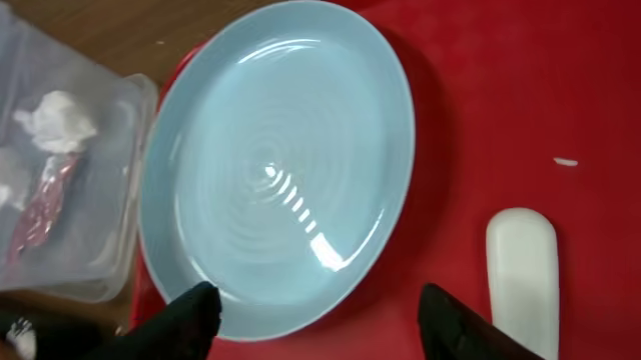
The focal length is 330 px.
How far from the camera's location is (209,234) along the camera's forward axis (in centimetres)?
20.3

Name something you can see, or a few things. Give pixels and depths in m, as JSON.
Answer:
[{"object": "spoon", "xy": [522, 265], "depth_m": 0.116}, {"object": "tissue", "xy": [55, 114], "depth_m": 0.292}]

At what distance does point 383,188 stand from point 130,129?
23.7 cm

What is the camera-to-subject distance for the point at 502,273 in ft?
0.389

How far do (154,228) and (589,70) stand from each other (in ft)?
0.788

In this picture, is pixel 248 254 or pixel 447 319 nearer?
pixel 447 319

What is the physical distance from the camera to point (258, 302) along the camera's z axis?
174 mm

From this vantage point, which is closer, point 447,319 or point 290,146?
point 447,319

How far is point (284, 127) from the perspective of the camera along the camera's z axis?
0.189 m

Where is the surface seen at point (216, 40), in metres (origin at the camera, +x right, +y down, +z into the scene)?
(-0.065, -0.090, 0.210)

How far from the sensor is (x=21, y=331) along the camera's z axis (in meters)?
0.283

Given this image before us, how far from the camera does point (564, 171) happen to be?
122mm

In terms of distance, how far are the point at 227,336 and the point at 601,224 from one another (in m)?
0.165

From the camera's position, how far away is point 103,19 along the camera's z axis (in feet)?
1.233

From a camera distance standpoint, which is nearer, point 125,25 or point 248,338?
point 248,338

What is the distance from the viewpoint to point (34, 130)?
32.2cm

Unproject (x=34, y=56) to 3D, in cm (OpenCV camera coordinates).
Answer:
(-18.3, -7.9, 20.8)
